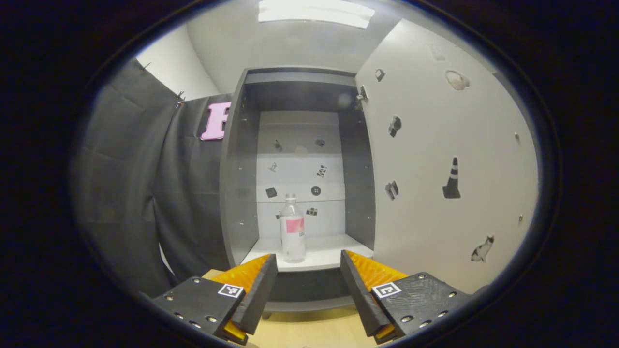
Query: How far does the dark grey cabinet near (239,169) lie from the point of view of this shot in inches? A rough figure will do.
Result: 16
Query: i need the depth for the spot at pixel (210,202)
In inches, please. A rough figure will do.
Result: 29
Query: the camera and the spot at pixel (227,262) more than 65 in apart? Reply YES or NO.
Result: NO.
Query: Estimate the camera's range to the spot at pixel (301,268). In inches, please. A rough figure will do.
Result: 13
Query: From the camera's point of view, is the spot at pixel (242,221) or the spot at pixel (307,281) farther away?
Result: spot at pixel (307,281)
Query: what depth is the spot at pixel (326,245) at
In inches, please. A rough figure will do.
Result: 19
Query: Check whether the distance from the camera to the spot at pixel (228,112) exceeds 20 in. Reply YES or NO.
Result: NO.
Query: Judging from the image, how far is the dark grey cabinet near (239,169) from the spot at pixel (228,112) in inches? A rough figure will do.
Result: 7
